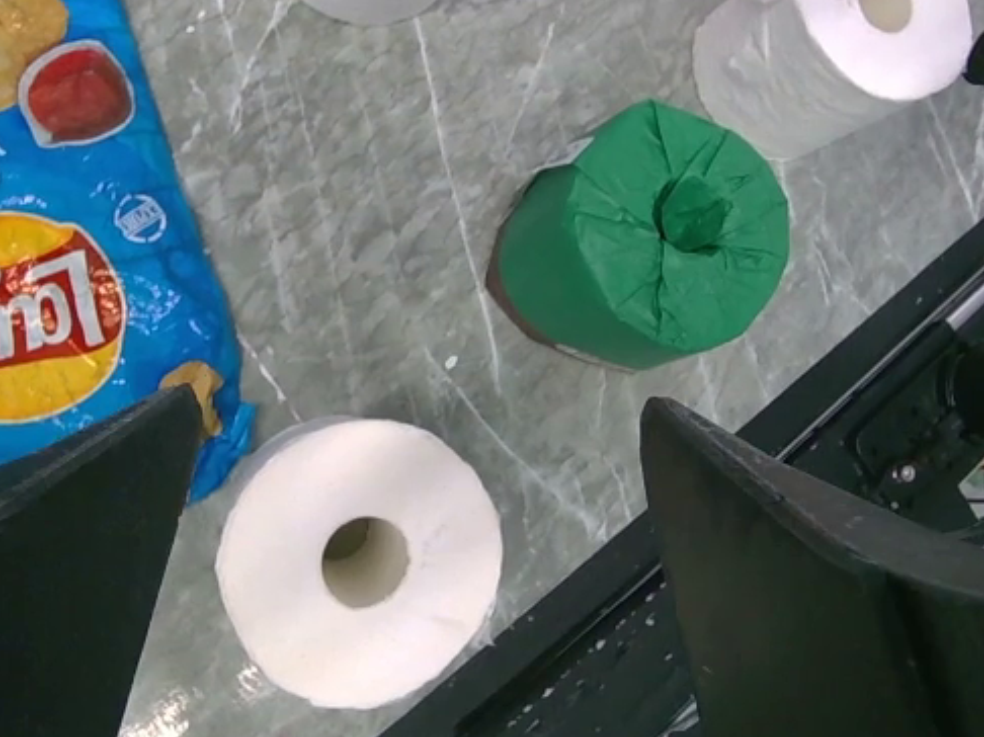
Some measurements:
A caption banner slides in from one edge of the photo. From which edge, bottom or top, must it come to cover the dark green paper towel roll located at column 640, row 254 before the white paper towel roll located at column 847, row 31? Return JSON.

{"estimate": "bottom"}

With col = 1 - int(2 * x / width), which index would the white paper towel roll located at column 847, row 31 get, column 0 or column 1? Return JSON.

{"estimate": "column 0"}

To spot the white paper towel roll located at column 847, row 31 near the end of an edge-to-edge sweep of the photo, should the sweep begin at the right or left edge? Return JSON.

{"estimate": "left"}

